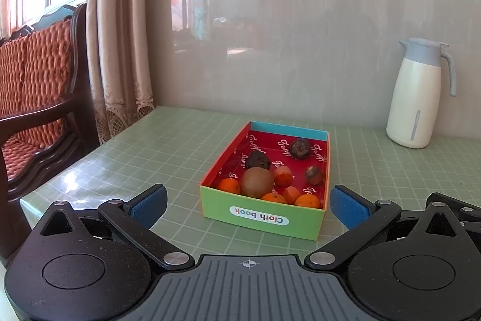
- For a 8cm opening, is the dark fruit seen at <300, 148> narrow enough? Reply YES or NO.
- YES
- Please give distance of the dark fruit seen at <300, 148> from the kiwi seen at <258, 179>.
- About 15.3cm apart.
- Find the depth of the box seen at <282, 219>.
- Around 28.9cm.
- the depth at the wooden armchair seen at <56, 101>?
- The camera is 62.8cm from the wooden armchair seen at <56, 101>.
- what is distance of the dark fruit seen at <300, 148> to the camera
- Roughly 47.0cm from the viewpoint.
